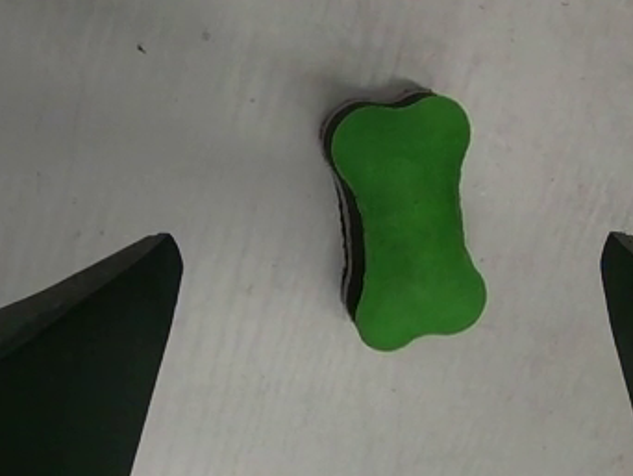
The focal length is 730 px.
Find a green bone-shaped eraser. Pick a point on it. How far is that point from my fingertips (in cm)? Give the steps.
Where the fingertips would meet: pixel (388, 249), depth ≈ 14.9 cm
Green bone-shaped eraser: pixel (409, 221), depth ≈ 19.9 cm
Forward = object depth - fingertip depth = 19.9 - 14.9 = 5.0 cm
Right of the fingertips ≈ 0.5 cm
Down from the fingertips ≈ -0.2 cm
Total distance = sqrt(forward^2 + right^2 + down^2) = sqrt(5.0^2 + 0.5^2 + (-0.2)^2) = 5.0 cm
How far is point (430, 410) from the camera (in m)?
0.239
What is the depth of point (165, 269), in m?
0.144
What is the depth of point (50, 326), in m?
0.096
